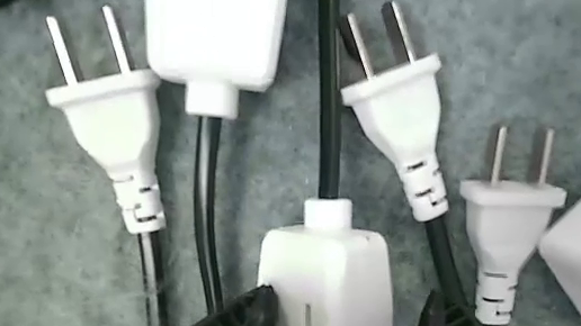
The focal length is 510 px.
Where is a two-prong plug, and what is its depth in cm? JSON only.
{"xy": [395, 103], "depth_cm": 12.5}
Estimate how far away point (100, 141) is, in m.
0.130
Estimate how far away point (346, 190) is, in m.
0.140
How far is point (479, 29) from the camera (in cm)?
13.9
